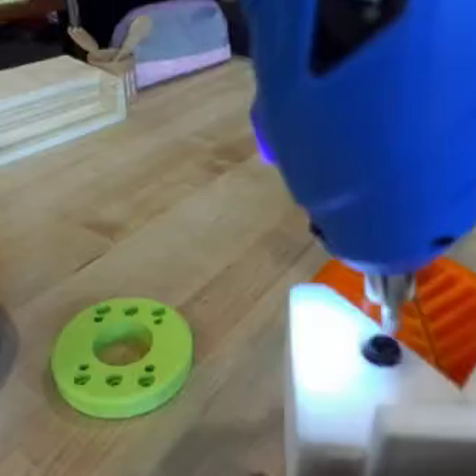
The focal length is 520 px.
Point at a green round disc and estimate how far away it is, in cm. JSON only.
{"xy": [111, 391], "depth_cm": 30.7}
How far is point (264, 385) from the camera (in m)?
0.342
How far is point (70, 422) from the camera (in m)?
0.310
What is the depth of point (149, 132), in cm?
62.0
